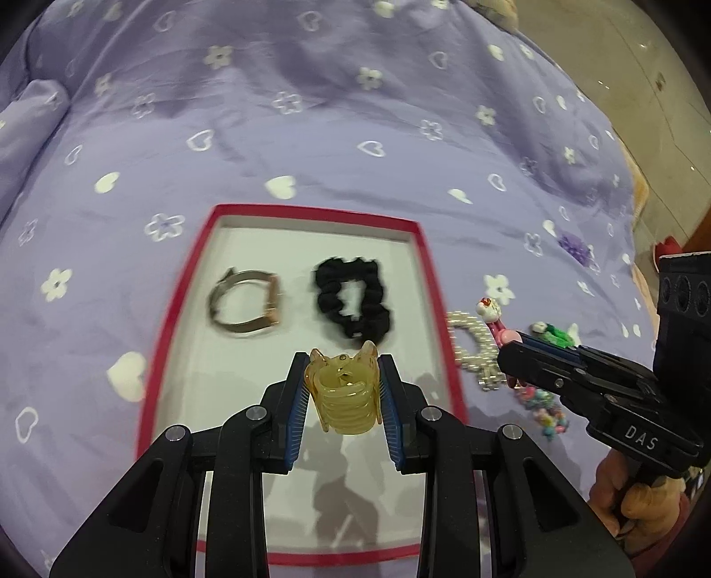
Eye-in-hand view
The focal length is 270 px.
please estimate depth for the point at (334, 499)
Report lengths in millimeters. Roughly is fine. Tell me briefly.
Depth: 140 mm.

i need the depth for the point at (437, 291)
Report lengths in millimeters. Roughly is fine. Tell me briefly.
About 224 mm.

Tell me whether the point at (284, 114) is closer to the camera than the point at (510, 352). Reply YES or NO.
NO.

